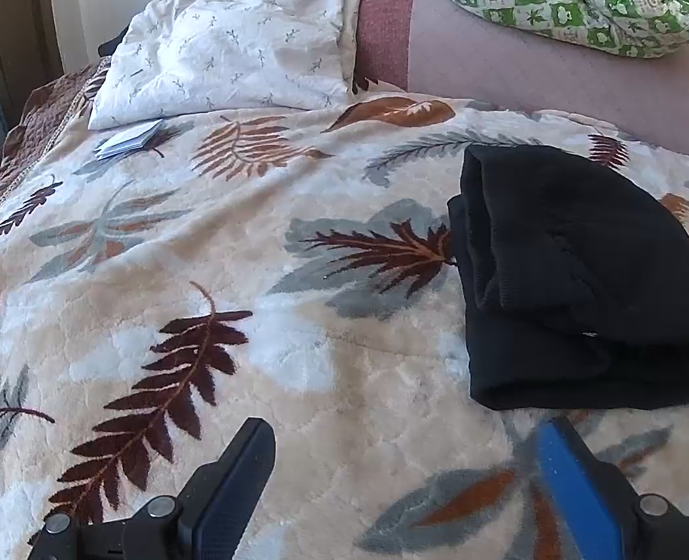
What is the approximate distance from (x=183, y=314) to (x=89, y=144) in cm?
42.6

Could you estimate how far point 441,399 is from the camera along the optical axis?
0.618 feet

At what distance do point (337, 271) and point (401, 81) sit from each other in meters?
0.425

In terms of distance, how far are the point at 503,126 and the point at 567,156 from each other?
0.260 m

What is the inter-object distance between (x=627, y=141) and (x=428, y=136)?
33.0 centimetres

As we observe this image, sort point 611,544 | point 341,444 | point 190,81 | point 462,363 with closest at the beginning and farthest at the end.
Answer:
point 611,544 → point 341,444 → point 462,363 → point 190,81

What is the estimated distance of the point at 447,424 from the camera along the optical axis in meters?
0.178

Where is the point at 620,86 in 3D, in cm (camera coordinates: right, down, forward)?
(40.7, -31.6, 46.1)

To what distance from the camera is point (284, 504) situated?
0.152 meters

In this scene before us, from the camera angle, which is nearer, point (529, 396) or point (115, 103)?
point (529, 396)

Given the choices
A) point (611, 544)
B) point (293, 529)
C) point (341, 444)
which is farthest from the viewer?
point (341, 444)

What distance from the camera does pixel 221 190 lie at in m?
0.345

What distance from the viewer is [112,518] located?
0.142m

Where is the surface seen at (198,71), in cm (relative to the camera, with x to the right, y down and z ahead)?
(-20.1, -27.6, 45.8)

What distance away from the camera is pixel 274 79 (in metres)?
0.470

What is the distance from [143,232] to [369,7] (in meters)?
0.487

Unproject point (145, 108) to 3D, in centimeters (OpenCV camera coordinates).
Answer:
(-27.9, -23.7, 46.9)

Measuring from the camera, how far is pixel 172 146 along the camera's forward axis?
1.402 ft

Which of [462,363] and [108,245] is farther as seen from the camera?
[108,245]

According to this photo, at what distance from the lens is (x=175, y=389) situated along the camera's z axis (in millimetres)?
195

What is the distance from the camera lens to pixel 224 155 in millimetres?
398

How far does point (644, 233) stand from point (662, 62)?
0.508 meters
